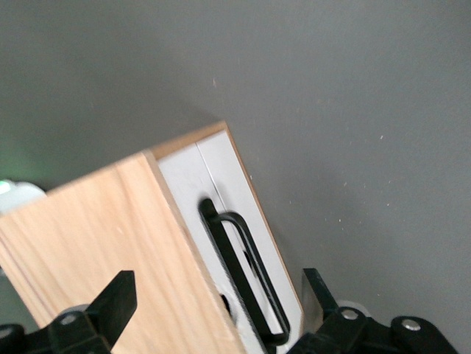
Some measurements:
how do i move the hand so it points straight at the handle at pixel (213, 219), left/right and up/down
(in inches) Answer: 0.6 in left; 0.4 in up
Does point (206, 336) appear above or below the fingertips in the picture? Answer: below
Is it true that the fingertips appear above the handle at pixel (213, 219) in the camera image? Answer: no
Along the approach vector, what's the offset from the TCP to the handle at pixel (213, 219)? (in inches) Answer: 5.0 in
